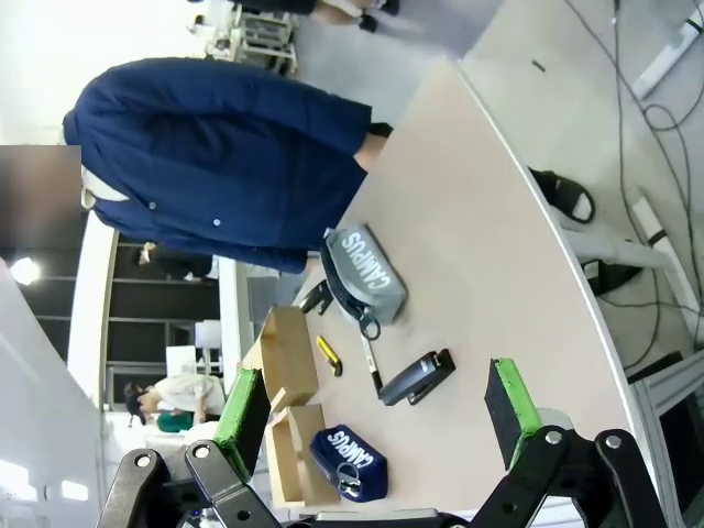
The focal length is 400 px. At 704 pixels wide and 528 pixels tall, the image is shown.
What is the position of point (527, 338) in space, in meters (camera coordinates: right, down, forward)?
(0.191, 0.073, 0.405)

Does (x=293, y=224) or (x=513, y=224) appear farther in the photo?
(x=293, y=224)

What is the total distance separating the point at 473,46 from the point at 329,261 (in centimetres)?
139.1

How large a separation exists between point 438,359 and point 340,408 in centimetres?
38.6

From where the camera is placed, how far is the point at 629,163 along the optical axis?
0.92 metres

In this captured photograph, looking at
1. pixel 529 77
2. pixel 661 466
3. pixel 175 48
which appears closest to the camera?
pixel 661 466

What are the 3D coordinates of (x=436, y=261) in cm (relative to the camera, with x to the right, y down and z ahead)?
(11.8, -1.4, 55.9)

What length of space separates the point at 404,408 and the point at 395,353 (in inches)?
3.62

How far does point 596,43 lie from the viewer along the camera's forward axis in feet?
3.13

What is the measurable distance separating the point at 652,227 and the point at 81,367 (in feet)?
16.04

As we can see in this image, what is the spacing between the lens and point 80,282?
4.04 meters

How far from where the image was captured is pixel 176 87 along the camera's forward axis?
2.222 ft

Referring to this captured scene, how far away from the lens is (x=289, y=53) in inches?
147.63

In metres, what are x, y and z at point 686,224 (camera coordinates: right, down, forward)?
(0.858, -0.119, 0.765)

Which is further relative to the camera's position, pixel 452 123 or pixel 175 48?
pixel 175 48

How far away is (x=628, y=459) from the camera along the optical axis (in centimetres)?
7.5

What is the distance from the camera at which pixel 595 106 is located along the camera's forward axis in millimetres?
1005

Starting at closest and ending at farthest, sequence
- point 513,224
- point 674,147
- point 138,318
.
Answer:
point 513,224
point 674,147
point 138,318

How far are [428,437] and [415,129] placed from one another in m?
0.48

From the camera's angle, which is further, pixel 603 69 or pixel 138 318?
pixel 138 318

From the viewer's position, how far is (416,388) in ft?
1.81

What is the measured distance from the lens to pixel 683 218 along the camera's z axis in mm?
774

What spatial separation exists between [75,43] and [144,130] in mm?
4290
